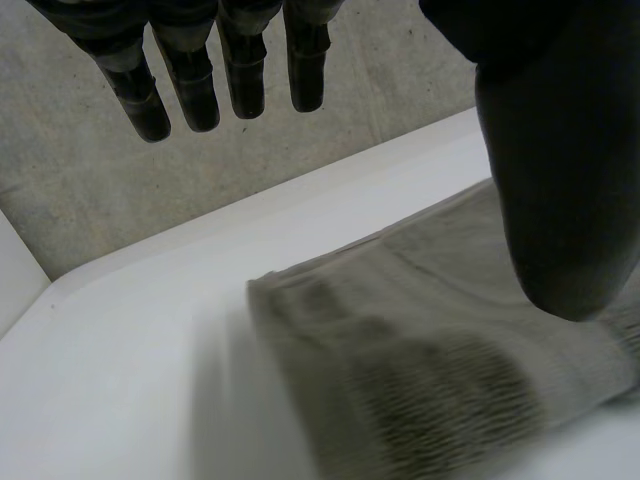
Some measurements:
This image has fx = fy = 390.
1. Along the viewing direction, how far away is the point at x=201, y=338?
Approximately 277mm.
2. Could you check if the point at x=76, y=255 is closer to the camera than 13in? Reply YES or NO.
NO
